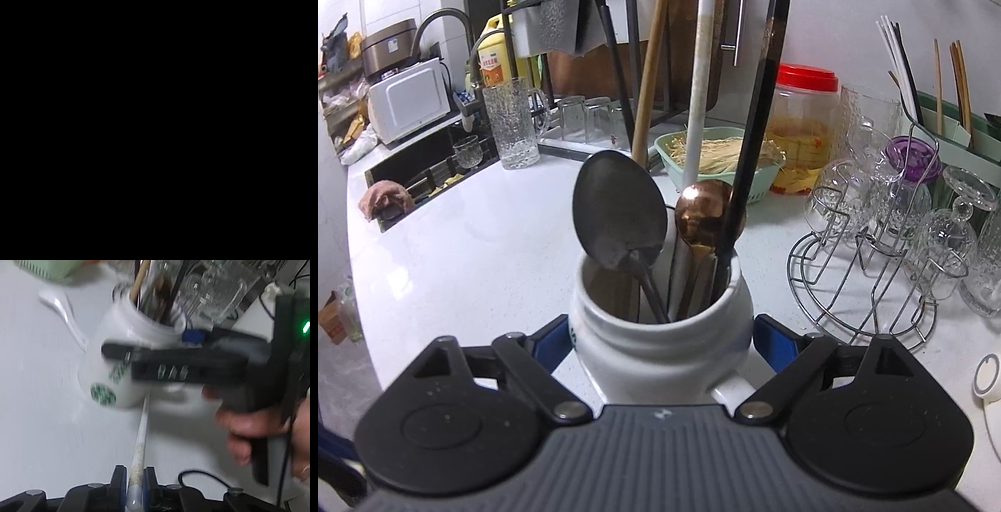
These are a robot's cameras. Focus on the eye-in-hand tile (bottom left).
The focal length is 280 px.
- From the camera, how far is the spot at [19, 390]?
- about 28.3 centimetres
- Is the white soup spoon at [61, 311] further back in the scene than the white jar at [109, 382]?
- yes
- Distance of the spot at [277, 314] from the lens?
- about 19.0 centimetres
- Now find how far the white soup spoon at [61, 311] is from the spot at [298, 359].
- about 31.9 centimetres
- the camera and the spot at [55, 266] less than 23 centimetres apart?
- no
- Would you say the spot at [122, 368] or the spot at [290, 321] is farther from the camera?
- the spot at [122, 368]
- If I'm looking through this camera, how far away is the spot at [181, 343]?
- about 31.1 centimetres
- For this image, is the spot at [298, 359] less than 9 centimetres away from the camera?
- no
